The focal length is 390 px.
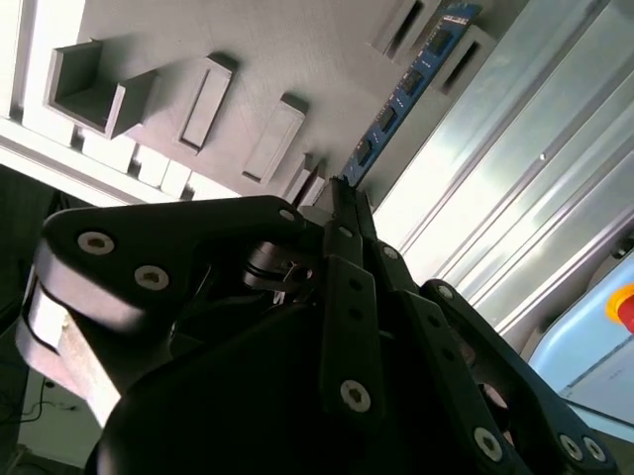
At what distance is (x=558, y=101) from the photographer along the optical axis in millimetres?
236

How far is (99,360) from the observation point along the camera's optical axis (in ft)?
0.223

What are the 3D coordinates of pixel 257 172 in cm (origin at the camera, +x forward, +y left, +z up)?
(25.1, 3.7, 3.9)

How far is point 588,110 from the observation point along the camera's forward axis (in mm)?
238

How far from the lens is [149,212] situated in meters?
0.090

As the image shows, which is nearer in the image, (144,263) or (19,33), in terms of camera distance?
(144,263)

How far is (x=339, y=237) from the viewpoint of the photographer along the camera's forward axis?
12.0 cm

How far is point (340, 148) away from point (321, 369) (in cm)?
19.8

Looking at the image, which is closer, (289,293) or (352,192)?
(289,293)

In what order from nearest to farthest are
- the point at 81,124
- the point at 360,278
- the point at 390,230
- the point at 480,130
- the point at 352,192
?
the point at 360,278
the point at 352,192
the point at 81,124
the point at 480,130
the point at 390,230

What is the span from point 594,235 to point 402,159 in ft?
0.515

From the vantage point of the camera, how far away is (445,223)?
28.2 centimetres

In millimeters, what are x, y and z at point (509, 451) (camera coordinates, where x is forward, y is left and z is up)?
(69, -35, -39)

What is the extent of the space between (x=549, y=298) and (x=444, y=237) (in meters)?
0.108

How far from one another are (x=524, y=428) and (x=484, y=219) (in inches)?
8.23

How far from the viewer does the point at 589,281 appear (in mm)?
290

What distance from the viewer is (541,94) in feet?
0.767

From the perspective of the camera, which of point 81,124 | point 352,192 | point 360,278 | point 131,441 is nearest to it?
point 131,441

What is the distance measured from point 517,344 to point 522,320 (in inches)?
1.13

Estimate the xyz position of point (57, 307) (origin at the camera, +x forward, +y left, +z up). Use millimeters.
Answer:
(74, 49, -14)

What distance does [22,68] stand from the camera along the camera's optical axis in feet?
0.783

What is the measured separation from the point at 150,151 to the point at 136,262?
0.693ft
